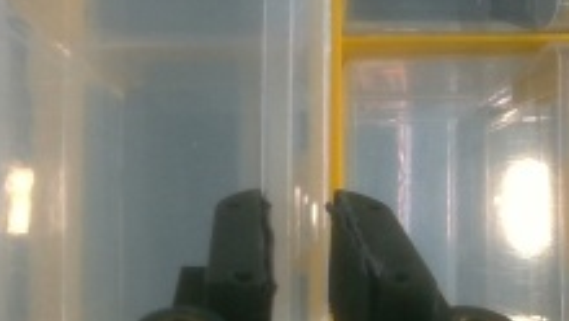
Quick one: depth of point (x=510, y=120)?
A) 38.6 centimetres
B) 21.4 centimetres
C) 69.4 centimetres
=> B)
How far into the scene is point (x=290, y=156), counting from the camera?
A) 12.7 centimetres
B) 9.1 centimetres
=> B)
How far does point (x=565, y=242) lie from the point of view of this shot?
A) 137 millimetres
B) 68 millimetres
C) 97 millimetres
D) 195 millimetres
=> D)
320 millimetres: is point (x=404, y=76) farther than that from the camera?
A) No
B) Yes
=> A)
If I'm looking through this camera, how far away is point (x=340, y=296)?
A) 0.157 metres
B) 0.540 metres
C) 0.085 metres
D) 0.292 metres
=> C)
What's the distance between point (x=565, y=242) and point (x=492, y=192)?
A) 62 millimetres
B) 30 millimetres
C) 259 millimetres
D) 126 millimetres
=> B)
